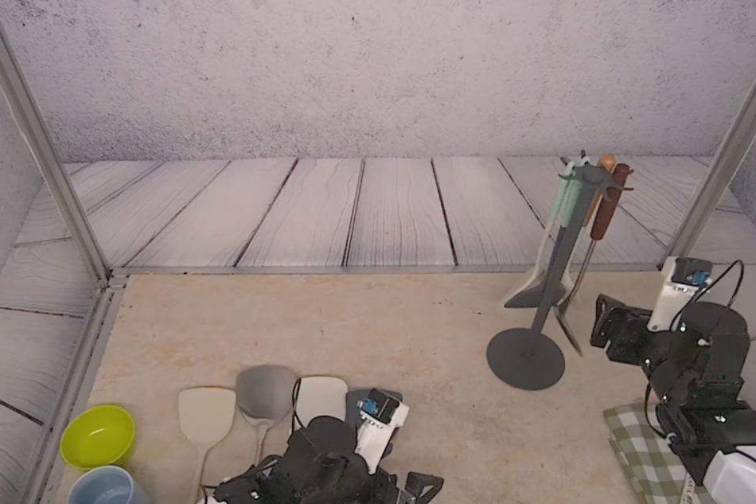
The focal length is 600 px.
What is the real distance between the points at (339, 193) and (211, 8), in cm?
38.1
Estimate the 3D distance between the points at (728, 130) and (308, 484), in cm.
94.1
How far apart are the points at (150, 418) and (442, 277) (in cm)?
62.4
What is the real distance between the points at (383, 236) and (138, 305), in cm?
50.6
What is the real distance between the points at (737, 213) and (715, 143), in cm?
12.9
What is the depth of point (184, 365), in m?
1.089
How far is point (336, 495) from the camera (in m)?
0.670
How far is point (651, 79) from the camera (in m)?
0.970
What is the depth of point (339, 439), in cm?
62.8
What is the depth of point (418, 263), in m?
1.268
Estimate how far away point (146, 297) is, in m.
1.207
